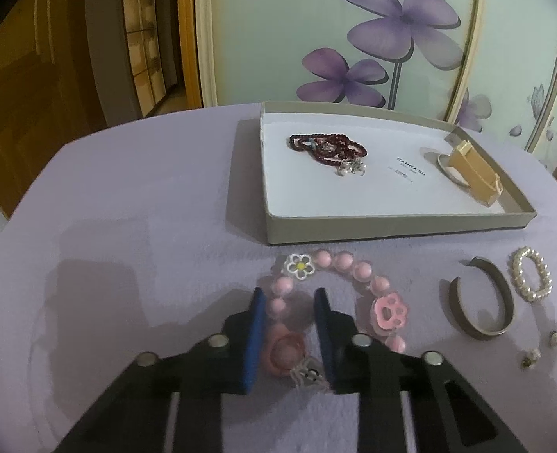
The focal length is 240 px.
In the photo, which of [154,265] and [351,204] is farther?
[351,204]

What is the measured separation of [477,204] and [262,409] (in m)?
0.26

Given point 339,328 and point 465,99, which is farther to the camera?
point 465,99

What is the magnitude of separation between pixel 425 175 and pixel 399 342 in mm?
179

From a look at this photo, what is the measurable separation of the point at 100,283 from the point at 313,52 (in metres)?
0.67

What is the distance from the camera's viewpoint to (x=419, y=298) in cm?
12.6

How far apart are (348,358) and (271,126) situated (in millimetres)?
250

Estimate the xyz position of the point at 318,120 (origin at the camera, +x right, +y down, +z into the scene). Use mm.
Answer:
(46, -128, 267)

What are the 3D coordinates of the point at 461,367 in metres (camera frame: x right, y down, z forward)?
(0.108, 0.082, 0.092)

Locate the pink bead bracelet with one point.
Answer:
(332, 295)

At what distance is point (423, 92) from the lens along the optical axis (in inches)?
23.29

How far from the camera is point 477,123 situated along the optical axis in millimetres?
687

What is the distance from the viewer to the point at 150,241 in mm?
154

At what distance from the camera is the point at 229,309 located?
12.4 cm

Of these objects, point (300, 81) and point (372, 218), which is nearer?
point (372, 218)

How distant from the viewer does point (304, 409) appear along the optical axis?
0.290 ft

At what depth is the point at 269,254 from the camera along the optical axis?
0.486ft

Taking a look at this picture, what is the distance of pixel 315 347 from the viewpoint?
0.11 metres
